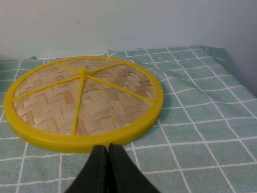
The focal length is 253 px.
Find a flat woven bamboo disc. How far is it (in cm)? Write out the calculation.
Position in the image: (82, 104)
Edge pixels: (3, 110), (163, 99)
Apparent size = sqrt((163 - 3)^2 + (110 - 99)^2) = 160 px
Physical size ≈ 22.7 cm
Depth = focal length * physical size / apparent size = 253 * 22.7 / 160 = 35.9 cm
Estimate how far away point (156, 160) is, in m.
0.296
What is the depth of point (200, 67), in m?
0.483
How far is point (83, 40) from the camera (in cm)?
53.0
